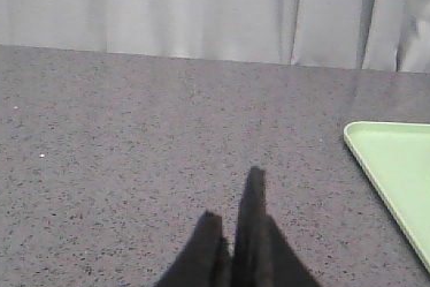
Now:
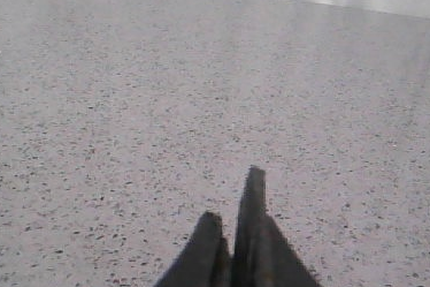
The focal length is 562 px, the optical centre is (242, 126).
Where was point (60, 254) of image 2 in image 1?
out of view
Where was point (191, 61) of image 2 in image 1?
[47, 166]
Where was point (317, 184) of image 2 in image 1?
out of view
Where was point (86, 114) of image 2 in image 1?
out of view
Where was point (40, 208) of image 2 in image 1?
out of view
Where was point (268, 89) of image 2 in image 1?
[122, 192]
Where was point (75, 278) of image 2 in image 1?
out of view
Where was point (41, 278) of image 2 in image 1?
out of view
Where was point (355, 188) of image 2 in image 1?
out of view
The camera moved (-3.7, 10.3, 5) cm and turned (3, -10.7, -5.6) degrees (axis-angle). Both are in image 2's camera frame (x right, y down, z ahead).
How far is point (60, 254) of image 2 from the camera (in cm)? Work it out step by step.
Same point in image 1: out of view, so can't triangulate
Estimated depth ≈ 23.1 cm
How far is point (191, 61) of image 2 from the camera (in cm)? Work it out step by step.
Same point in image 1: (47, 166)
Lens distortion: small
Without the rotation = (47, 166) rotated by (-3, 10.7, 5.6) degrees = (154, 180)
Parallax in y = 180 - 61 = 119 px
Pixels from centre = 180 - 126 = 54 px
Depth = (focal length · move down - pixels from centre · move ahead) / parallax = (562 · 10.3 - 54 · 5) / 119 = (5788.6 - 270) / 119 = 5518.6 / 119 = 46.4 cm
